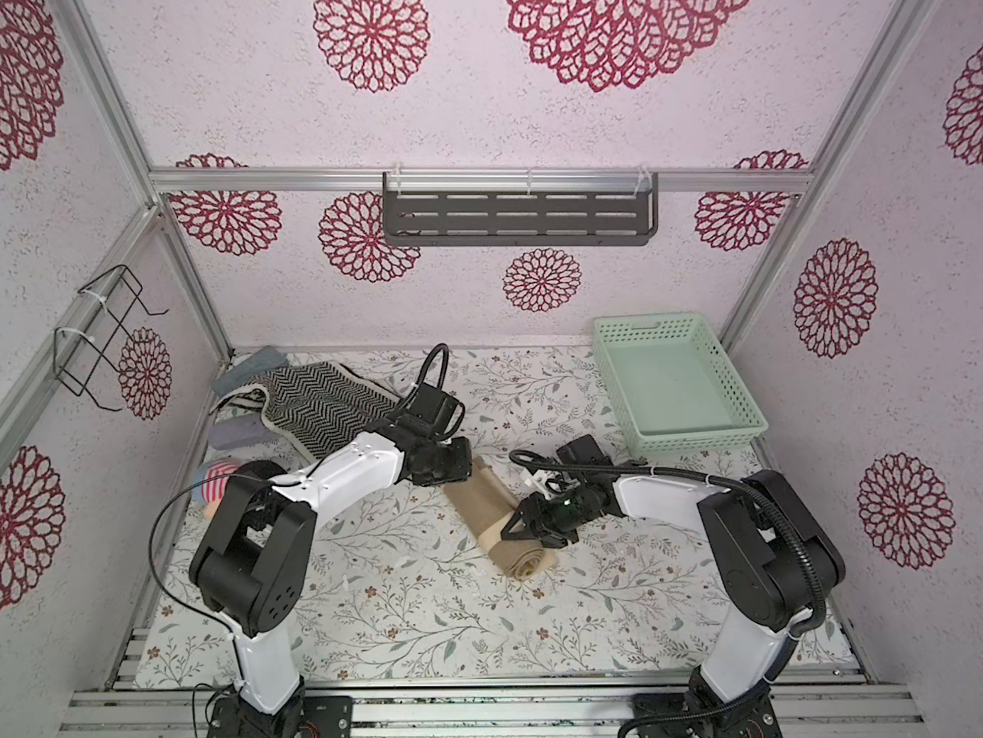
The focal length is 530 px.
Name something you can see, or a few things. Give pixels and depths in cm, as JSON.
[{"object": "grey blue eraser block", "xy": [268, 359], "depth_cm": 118.6}, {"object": "lilac pencil case", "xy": [235, 431], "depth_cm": 107.3}, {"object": "mint green plastic basket", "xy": [673, 385], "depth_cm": 117.6}]
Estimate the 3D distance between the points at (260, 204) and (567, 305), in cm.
67.6
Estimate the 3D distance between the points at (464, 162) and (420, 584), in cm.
74.0
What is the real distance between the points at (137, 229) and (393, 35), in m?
0.535
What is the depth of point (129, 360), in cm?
92.5
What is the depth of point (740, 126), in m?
0.897
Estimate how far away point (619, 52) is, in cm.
80.8
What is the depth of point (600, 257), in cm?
110.3
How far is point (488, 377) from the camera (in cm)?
118.9
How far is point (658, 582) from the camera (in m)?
0.892
